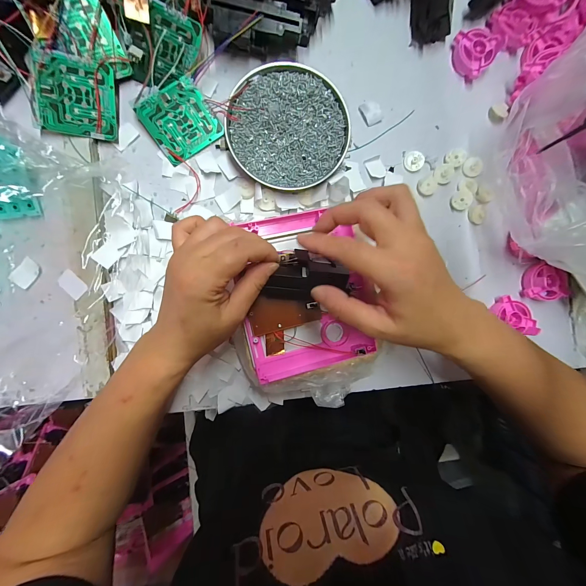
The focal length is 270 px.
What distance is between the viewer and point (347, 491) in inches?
8.56

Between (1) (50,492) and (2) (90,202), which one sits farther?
(2) (90,202)

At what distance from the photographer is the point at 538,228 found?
292 mm

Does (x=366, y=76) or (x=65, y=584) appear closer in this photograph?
(x=65, y=584)

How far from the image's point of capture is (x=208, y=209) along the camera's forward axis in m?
0.311

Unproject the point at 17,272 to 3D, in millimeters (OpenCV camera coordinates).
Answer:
(-290, -21, 281)

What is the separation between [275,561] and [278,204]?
12.17 inches

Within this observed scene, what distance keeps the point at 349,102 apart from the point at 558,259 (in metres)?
0.302

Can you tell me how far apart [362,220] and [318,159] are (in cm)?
15.8

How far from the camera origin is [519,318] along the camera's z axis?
0.332 metres

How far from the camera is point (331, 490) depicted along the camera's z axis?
221mm

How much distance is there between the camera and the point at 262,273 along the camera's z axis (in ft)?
0.727

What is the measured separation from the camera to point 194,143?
0.994 ft

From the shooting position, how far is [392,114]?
32.8cm

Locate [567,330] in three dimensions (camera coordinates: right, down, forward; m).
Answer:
(0.373, 0.051, 0.361)

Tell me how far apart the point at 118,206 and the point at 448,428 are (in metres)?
0.910

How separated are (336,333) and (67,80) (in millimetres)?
381

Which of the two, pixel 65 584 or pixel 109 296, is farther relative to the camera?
pixel 109 296

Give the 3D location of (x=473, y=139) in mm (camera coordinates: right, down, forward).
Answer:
(229, -195, 336)

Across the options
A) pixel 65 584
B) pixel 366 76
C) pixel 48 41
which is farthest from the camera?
pixel 366 76

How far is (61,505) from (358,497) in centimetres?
23.2

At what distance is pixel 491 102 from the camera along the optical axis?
338 millimetres

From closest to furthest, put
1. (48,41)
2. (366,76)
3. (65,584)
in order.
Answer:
(65,584) < (48,41) < (366,76)
